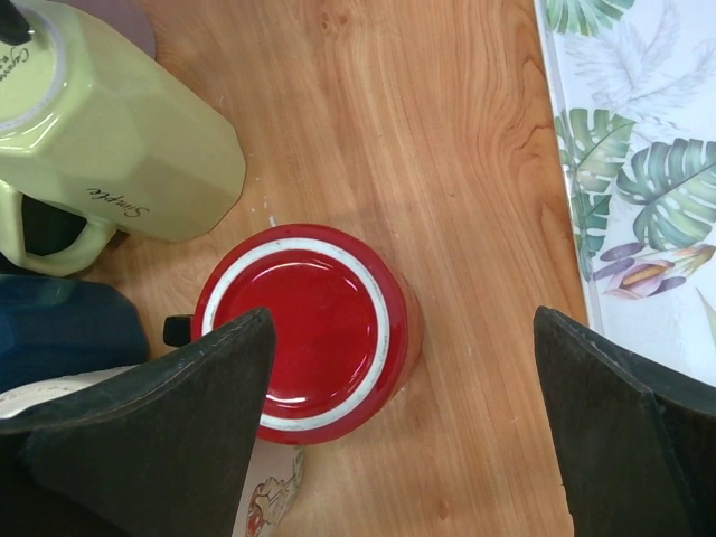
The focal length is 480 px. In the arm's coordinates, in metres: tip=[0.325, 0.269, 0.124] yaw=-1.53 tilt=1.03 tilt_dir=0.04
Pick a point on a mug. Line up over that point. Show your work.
Mug: pixel (92, 137)
Going straight down, the gripper lands at: (390, 325)
Error right in the picture ≈ -0.107 m
Error up in the picture ≈ 0.068 m
Picture right, in the arm's axes = (cos(yaw), sin(yaw)) = (cos(-1.53), sin(-1.53)) = (0.041, -0.999)
Picture up, in the arm's axes = (-sin(yaw), cos(yaw)) = (0.999, 0.041)
Move = error right · picture right + error up · picture up = -0.107 · (0.041, -0.999) + 0.068 · (0.999, 0.041) = (0.064, 0.110) m
Target = tip + move = (0.325, 0.269) + (0.064, 0.110) = (0.389, 0.379) m
Length of the move = √(0.064² + 0.110²) = 0.127 m
Lined up before the move (within 0.02 m)? 0.127 ≥ 0.02, so no
